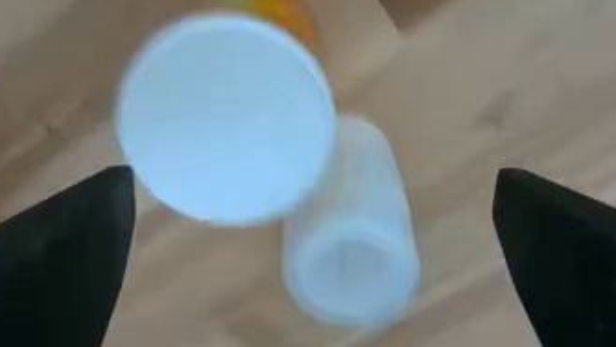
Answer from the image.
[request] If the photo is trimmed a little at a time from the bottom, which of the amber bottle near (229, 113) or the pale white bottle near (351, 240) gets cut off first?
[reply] The pale white bottle.
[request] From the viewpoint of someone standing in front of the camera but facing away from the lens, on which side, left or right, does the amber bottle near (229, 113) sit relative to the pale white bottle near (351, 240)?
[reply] Left.
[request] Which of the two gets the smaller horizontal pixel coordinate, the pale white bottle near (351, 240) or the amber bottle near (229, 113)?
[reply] The amber bottle.
